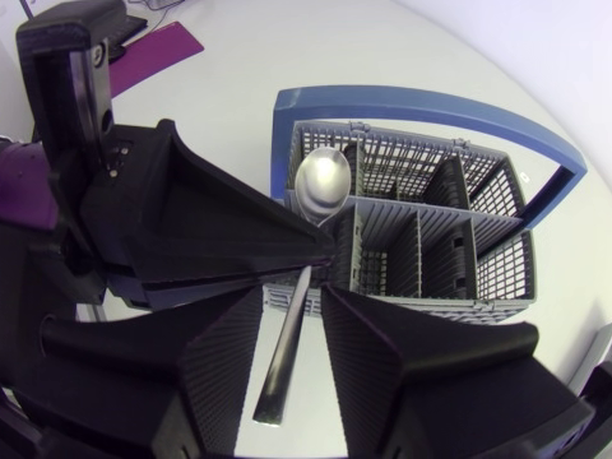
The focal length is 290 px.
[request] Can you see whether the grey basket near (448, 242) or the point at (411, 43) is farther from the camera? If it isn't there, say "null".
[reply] The point at (411, 43)
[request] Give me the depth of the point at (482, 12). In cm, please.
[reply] 43.5 centimeters
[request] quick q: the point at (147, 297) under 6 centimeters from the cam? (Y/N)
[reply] N
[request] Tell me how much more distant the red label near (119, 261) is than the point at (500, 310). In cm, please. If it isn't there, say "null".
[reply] null
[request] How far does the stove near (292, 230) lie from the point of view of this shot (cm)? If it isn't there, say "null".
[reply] null
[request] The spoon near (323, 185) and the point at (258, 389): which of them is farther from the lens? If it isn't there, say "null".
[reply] The point at (258, 389)
